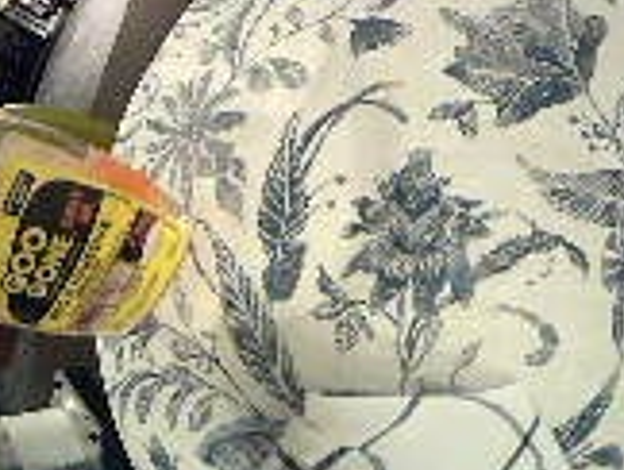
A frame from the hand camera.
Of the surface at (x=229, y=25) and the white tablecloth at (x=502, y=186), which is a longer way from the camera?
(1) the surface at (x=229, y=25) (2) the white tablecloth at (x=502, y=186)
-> 1
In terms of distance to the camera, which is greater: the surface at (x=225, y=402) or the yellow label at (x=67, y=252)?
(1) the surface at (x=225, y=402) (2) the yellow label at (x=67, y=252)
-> 1
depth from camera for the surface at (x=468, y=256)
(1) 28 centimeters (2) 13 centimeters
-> 2
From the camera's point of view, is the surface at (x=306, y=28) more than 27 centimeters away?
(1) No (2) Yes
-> 1
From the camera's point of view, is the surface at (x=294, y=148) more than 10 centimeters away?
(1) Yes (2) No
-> 1
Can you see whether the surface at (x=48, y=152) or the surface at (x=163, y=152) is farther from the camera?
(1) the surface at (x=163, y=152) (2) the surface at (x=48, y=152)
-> 1
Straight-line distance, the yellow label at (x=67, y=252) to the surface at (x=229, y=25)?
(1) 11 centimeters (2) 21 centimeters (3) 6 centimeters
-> 2
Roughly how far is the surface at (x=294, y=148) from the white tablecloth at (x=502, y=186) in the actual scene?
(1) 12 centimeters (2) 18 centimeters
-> 1
